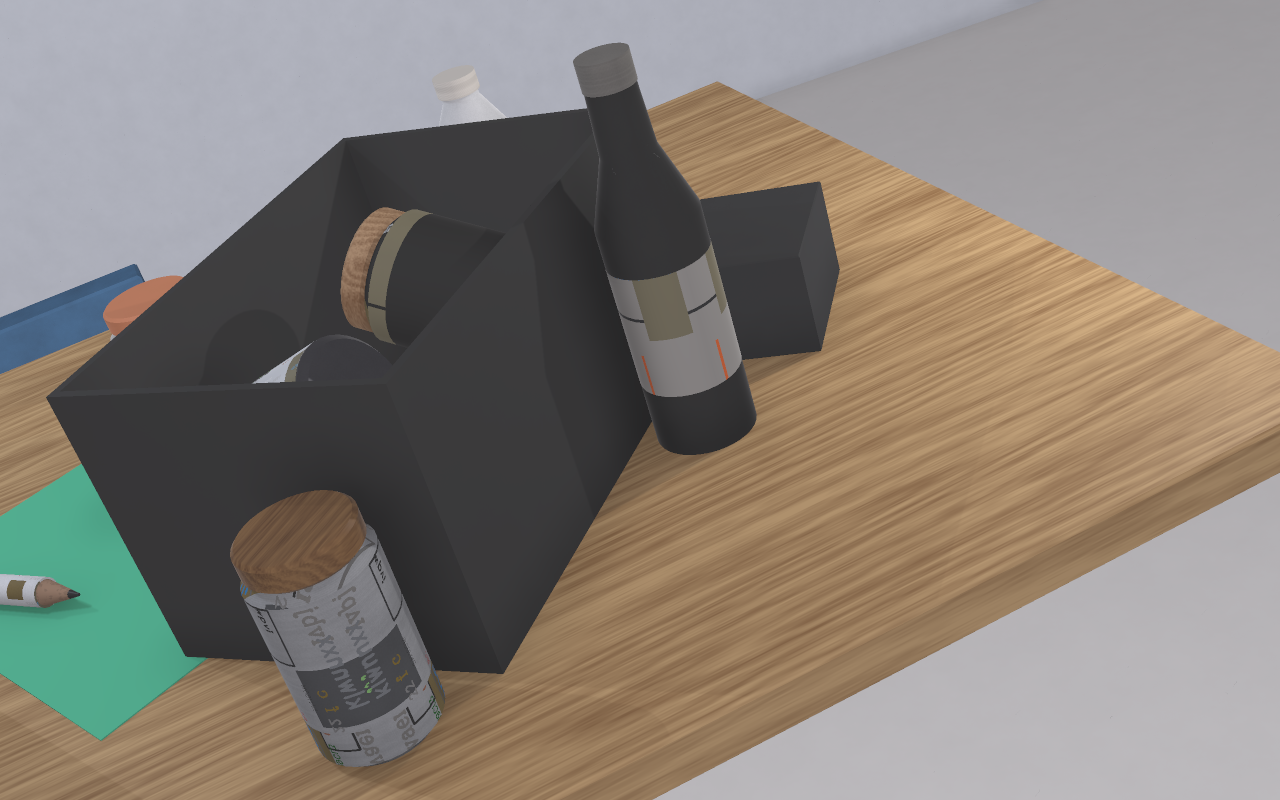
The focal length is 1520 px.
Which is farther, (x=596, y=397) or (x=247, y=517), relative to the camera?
(x=596, y=397)

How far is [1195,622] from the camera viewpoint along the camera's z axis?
71.96 inches

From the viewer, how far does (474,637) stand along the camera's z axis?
739mm

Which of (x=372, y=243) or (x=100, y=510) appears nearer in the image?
(x=372, y=243)

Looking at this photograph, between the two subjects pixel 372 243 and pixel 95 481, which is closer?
pixel 95 481

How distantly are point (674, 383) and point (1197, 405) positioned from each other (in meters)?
0.275

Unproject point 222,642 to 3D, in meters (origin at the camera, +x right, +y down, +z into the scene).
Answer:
(-0.223, 0.129, 0.813)

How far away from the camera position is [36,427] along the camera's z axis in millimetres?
1142

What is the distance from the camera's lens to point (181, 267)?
3566 mm

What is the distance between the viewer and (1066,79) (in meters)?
3.320

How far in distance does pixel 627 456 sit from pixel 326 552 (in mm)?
260

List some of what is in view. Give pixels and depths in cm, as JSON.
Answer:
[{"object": "box", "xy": [775, 267], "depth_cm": 90.8}, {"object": "jar", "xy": [338, 628], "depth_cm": 67.0}]

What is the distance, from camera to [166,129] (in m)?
3.418

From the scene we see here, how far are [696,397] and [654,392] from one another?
2.5 cm

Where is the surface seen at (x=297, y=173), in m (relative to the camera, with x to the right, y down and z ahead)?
(-0.794, -0.525, 3.532)

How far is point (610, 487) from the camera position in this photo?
0.860 metres

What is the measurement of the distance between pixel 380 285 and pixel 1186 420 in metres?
0.432

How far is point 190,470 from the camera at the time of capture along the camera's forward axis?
2.434 feet
